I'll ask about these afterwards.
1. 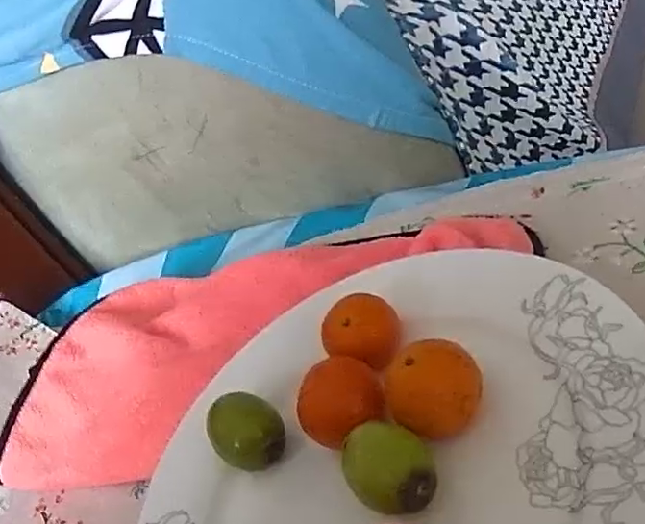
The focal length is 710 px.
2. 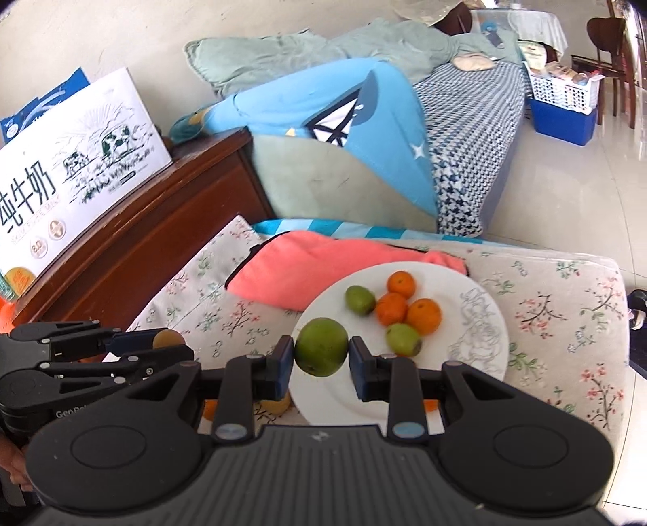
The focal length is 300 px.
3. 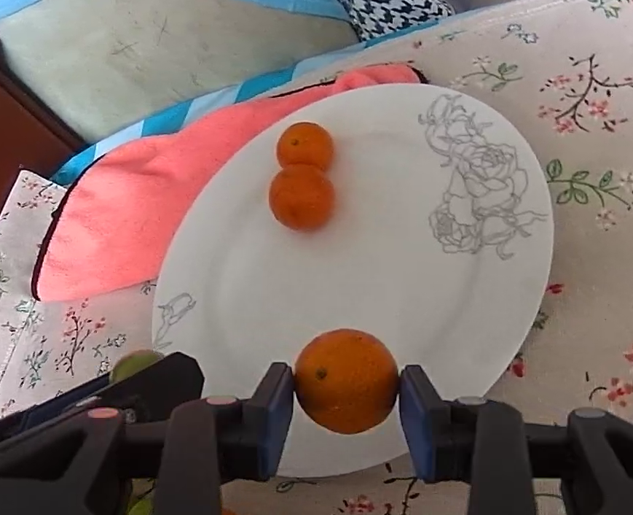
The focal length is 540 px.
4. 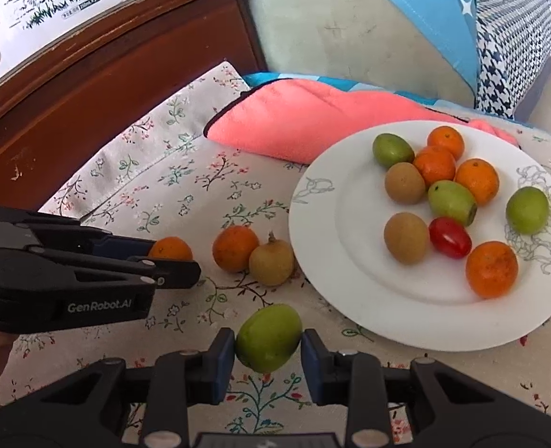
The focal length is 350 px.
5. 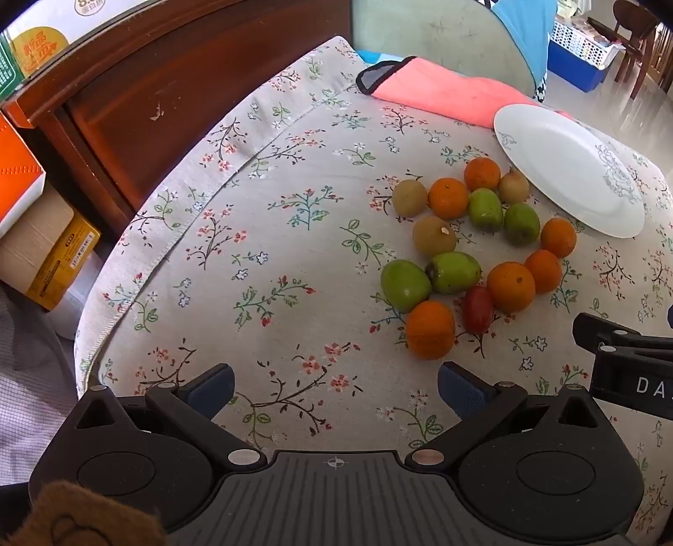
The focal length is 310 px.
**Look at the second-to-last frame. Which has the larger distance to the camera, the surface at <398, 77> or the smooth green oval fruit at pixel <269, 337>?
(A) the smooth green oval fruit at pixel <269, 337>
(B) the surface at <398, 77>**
B

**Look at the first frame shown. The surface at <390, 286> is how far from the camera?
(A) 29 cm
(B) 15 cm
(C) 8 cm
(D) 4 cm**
A

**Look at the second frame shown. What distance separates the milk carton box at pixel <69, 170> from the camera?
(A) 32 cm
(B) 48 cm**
A

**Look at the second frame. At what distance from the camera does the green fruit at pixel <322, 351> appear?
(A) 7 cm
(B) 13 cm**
B

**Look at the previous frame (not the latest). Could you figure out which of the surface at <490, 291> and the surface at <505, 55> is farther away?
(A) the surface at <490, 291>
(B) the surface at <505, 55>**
B

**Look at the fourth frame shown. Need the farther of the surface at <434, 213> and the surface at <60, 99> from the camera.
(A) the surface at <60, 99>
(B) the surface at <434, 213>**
A

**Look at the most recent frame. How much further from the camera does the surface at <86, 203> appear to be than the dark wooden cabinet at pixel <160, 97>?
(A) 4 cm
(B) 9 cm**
B

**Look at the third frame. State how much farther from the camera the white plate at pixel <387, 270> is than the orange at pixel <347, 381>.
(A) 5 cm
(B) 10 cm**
B

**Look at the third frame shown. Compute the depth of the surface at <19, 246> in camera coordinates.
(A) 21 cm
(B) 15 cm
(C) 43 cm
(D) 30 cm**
C

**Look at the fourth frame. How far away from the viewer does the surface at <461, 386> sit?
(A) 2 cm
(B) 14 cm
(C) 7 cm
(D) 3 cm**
C

